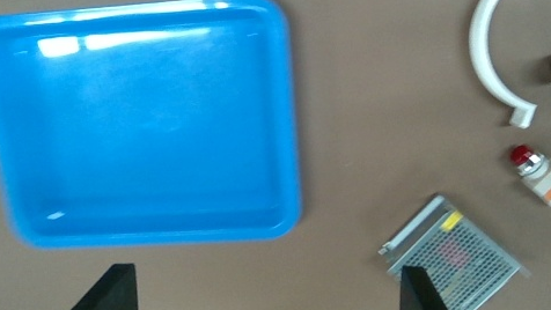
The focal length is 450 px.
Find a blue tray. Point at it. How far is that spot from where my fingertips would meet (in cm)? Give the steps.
Where the fingertips would meet: pixel (268, 290), depth ≈ 16.4 cm
Blue tray: pixel (139, 120), depth ≈ 50.5 cm
Ahead = object depth - fingertip depth = 50.5 - 16.4 = 34.1 cm
Right of the fingertips ≈ -16.7 cm
Down from the fingertips ≈ -6.2 cm
Total distance = √(ahead² + right² + down²) = √(34.1² + (-16.7)² + (-6.2)²) = 38.5 cm
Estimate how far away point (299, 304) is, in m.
0.552
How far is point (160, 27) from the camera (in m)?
0.478
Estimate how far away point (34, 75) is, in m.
0.497
